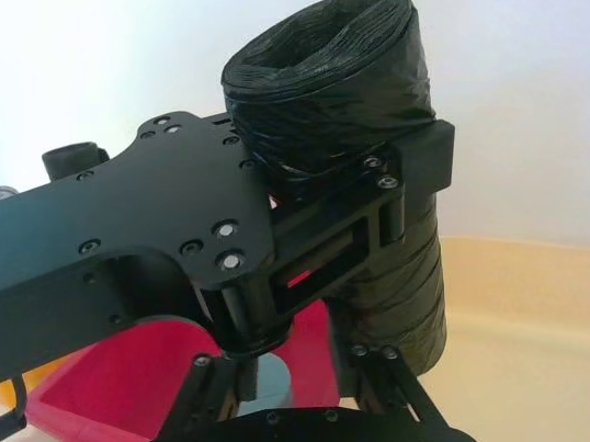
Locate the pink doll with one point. No pink doll in this image
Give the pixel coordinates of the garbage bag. (x=336, y=58)
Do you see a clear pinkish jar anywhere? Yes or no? No
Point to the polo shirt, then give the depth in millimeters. Can't see any polo shirt
